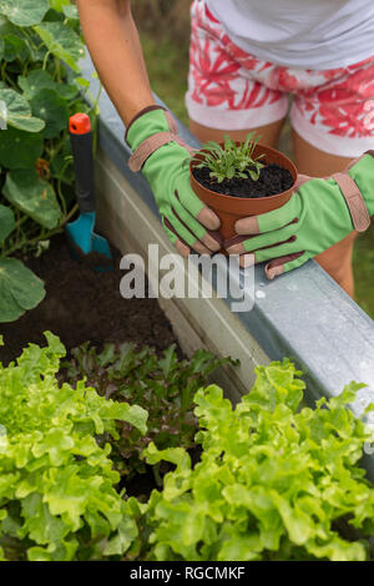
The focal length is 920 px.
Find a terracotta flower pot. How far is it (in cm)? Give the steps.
Location: (243, 203)
Opposite edges: (212, 208), (296, 168)
Size in the image = sqrt((296 - 212)**2 + (208 - 168)**2) = 93 px
Real size ~ 10.8 cm
Depth = focal length * real size / size in the image = 920 * 10.8 / 93 = 106.8 cm
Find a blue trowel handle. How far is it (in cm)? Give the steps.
Location: (82, 161)
Opposite edges: (79, 114), (87, 212)
Size in the image = sqrt((87 - 79)**2 + (212 - 114)**2) = 98 px
Real size ~ 14.4 cm
Depth = focal length * real size / size in the image = 920 * 14.4 / 98 = 135.2 cm
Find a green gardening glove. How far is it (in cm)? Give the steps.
Location: (171, 181)
Opposite edges: (141, 111), (202, 253)
Size in the image = sqrt((202 - 141)**2 + (253 - 111)**2) = 155 px
Real size ~ 19.8 cm
Depth = focal length * real size / size in the image = 920 * 19.8 / 155 = 117.5 cm
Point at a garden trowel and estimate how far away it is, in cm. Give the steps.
Location: (85, 196)
Opposite edges: (77, 114), (97, 269)
Size in the image = sqrt((97 - 77)**2 + (269 - 114)**2) = 156 px
Real size ~ 24.1 cm
Depth = focal length * real size / size in the image = 920 * 24.1 / 156 = 142.1 cm
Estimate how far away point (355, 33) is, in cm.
123.7
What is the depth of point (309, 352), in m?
1.041
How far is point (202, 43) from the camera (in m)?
1.371
